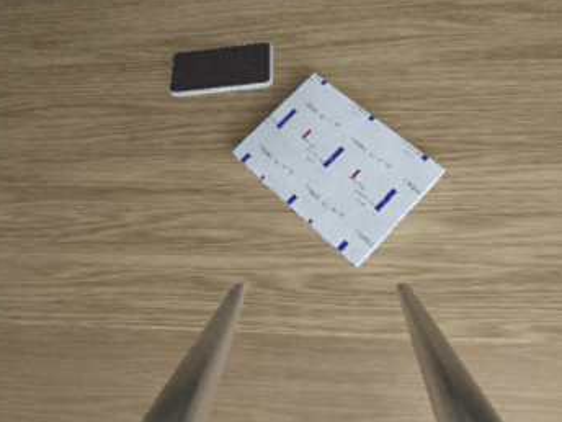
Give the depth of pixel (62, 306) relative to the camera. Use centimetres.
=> roughly 43.2 centimetres
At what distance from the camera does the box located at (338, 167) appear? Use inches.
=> roughly 14.8 inches
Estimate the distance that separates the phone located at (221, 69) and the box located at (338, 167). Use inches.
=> roughly 9.1 inches
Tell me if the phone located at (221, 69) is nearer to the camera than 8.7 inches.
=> no
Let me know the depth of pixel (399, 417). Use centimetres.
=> roughly 89.9 centimetres
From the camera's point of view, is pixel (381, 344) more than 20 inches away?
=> yes
